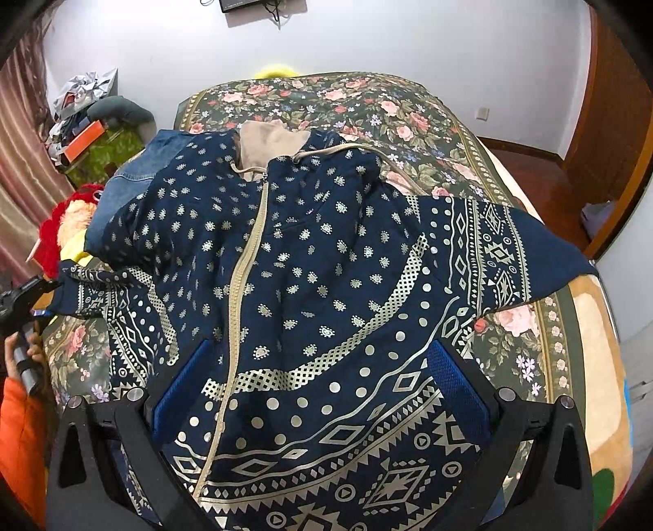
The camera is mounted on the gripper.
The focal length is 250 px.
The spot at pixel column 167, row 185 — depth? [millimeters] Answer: 248
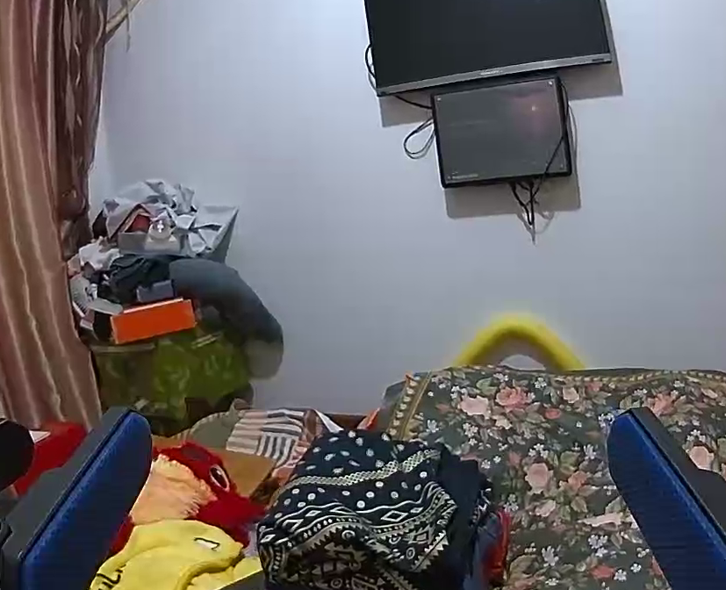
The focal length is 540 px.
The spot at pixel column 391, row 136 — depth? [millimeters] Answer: 1667
